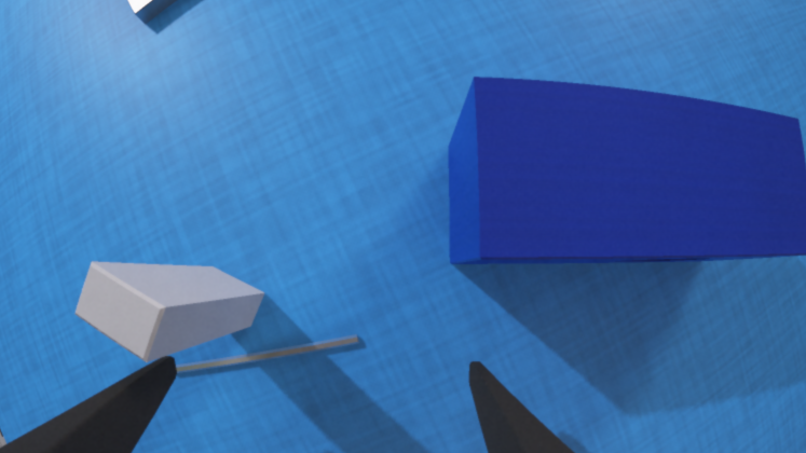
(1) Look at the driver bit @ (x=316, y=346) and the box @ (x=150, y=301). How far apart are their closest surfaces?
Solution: 1.0 centimetres
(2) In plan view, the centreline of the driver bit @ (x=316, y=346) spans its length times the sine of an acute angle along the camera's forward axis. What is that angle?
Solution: 12°
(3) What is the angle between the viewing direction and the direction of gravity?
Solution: 6°
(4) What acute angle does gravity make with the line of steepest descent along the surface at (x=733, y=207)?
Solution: 90°
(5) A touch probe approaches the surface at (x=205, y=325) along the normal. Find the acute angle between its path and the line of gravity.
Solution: 90°
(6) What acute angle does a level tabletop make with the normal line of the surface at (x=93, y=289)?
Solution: 90°
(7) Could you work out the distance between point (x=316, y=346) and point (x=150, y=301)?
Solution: 7.9 centimetres
